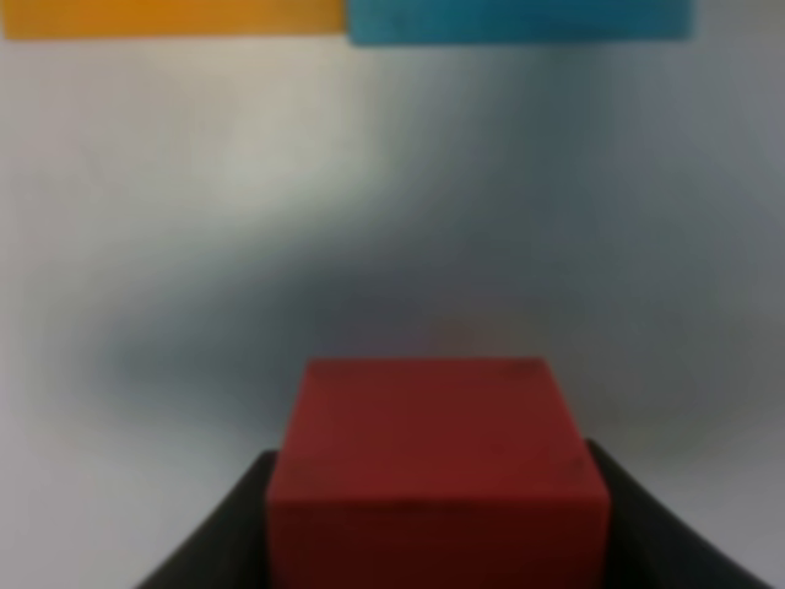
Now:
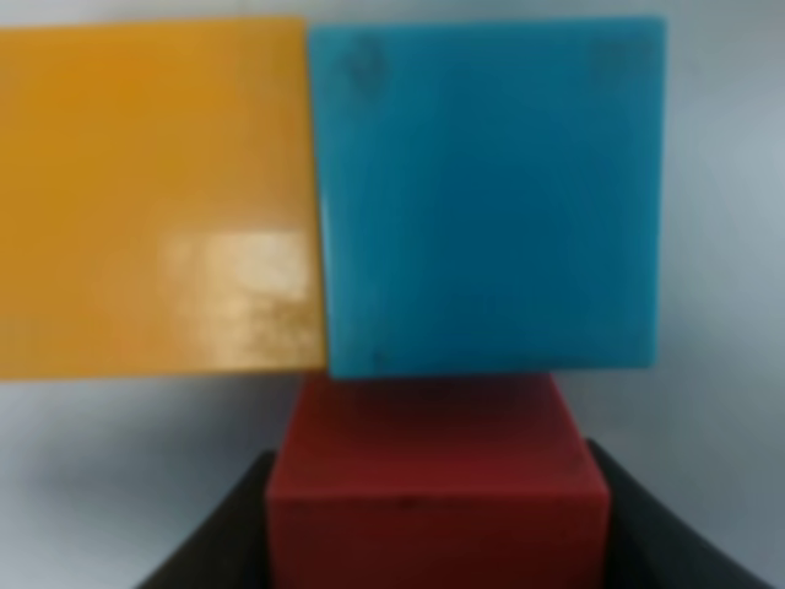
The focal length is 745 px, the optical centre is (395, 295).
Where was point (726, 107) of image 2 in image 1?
out of view
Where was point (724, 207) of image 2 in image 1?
out of view
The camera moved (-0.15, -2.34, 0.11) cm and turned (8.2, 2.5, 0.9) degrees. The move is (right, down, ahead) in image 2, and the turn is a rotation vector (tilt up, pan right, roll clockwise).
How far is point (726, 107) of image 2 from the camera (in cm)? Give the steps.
Match in image 1: out of view, so can't triangulate
Depth: about 12.3 cm
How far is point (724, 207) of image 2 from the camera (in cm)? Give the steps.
Match in image 1: out of view, so can't triangulate
Depth: about 12.6 cm
